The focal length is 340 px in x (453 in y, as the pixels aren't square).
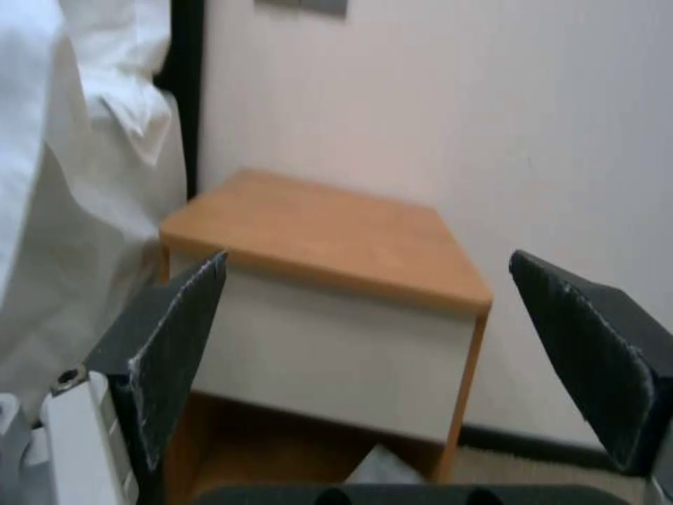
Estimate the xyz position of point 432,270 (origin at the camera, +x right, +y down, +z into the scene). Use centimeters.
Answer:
(11.4, 1.5, 40.9)

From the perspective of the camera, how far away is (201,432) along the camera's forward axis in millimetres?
592

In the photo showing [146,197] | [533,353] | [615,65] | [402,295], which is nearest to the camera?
[402,295]

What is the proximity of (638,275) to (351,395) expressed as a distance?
0.672 meters

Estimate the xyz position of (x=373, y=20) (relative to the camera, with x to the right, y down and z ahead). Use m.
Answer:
(0.065, -0.315, 0.615)

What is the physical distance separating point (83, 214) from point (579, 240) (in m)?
0.808

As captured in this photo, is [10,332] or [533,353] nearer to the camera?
[10,332]

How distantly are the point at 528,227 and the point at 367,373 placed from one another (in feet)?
1.551

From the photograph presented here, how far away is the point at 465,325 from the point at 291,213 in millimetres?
261

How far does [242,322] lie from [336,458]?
374 mm

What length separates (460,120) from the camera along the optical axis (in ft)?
2.127

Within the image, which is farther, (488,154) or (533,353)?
(533,353)

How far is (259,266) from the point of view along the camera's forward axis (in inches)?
14.52

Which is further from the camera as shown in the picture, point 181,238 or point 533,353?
point 533,353

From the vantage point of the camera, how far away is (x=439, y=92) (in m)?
0.639

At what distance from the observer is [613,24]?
58.9 centimetres

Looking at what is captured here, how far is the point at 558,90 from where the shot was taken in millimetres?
622

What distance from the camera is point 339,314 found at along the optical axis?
39.1 cm

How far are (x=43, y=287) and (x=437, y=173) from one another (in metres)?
0.611

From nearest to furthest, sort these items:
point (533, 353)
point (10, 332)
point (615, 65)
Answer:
point (10, 332) → point (615, 65) → point (533, 353)

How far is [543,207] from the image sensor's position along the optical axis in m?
0.678

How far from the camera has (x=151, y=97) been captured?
1.511ft

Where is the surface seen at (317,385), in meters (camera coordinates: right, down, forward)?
(-0.025, 0.121, 0.421)
